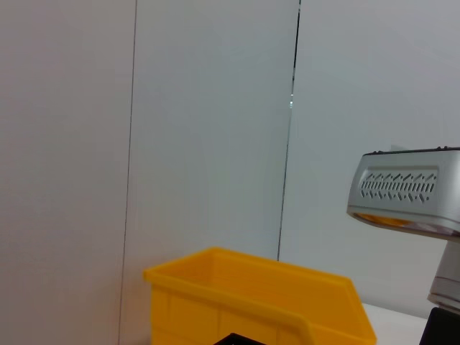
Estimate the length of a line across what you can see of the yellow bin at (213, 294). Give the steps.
True size ≈ 22.2 cm
Edges: (152, 296), (358, 296)
Size in pixels = 358 - 152 = 206 px
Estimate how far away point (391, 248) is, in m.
0.736
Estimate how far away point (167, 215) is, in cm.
56.4
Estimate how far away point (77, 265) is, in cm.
45.5
